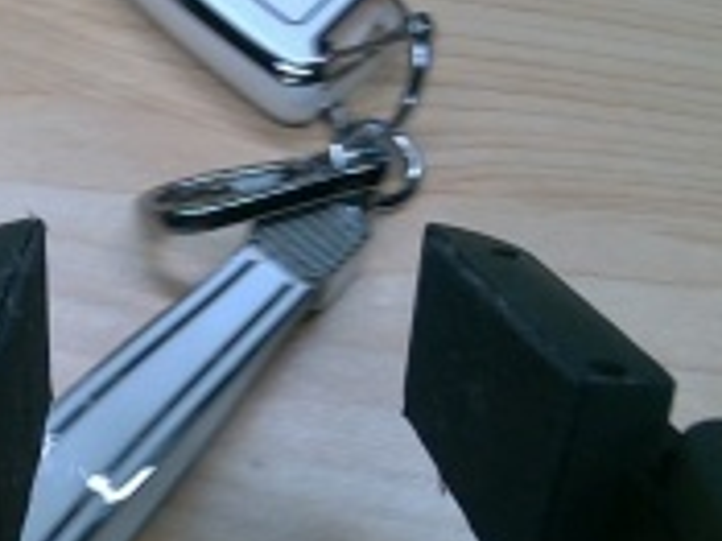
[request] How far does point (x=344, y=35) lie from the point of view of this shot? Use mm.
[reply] That's 169 mm.
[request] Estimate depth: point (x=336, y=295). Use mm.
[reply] Roughly 152 mm.
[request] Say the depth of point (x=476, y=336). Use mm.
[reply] Approximately 92 mm.
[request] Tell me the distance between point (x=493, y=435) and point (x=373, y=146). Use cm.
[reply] Roughly 8.8 cm.
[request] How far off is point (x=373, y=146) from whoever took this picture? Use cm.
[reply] About 16.7 cm from the camera.
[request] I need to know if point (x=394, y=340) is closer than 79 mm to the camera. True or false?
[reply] False
